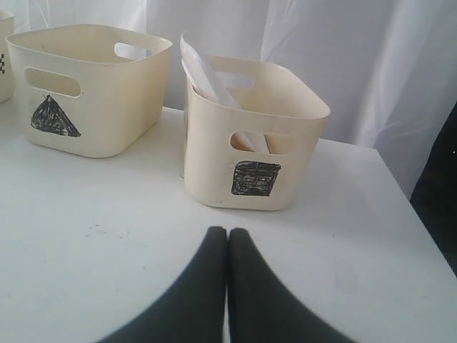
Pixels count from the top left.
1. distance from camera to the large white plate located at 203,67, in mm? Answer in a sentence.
Along the camera's viewing axis, the large white plate located at 203,67 is 384 mm out.
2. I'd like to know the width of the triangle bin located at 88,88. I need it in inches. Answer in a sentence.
To fit around the triangle bin located at 88,88, the fingers should spread 9.5 in.
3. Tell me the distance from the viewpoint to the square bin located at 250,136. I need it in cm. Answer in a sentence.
The camera is separated from the square bin located at 250,136 by 43.5 cm.
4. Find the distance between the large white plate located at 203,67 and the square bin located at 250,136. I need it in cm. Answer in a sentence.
From the large white plate located at 203,67 to the square bin located at 250,136 it is 10.4 cm.
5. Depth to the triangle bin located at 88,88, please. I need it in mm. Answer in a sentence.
The camera is separated from the triangle bin located at 88,88 by 456 mm.
